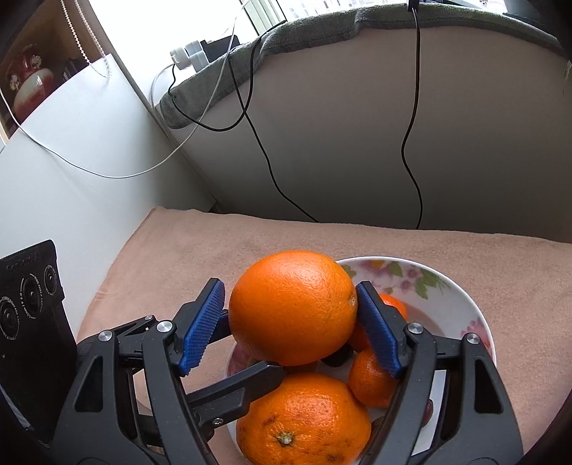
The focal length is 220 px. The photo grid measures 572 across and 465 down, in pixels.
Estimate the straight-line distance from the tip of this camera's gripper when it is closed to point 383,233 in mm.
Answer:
111

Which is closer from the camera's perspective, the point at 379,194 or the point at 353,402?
the point at 353,402

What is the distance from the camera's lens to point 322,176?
34.7 centimetres

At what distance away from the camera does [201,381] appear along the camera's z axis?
0.158 meters

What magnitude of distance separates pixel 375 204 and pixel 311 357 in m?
0.305

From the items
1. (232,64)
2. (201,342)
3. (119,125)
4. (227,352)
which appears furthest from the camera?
(119,125)

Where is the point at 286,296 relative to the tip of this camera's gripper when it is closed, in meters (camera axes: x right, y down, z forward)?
(-0.002, -0.007, -0.039)

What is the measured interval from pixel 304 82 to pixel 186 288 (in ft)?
0.967

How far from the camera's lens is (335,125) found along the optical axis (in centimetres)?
26.6

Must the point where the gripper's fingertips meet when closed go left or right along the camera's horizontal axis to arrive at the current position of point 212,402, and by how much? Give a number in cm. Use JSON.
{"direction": "left", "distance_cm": 3.0}

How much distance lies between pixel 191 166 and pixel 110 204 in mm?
230

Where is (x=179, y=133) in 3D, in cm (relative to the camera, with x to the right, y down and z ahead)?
(-23.9, -20.4, 41.6)

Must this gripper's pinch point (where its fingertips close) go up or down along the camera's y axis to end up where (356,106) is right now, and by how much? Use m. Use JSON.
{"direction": "up", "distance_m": 0.183}

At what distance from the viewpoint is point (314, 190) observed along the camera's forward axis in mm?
382

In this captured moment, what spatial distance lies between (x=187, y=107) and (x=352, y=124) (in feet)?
0.982

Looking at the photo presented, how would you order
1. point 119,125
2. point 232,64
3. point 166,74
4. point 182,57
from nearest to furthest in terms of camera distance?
point 232,64 < point 182,57 < point 119,125 < point 166,74

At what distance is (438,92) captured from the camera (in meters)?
0.169

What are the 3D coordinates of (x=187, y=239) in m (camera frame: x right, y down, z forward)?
(-0.150, 0.019, 0.306)

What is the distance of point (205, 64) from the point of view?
0.294 m

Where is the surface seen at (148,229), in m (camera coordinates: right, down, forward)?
(-0.288, 0.006, 0.390)

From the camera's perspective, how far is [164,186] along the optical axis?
0.462 meters

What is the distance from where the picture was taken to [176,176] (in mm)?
485

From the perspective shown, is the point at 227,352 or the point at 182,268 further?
the point at 182,268

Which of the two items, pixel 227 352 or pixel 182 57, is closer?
pixel 227 352

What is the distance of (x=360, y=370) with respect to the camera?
8.6cm

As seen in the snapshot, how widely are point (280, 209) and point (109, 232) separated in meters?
0.386

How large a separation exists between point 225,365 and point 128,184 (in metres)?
0.421
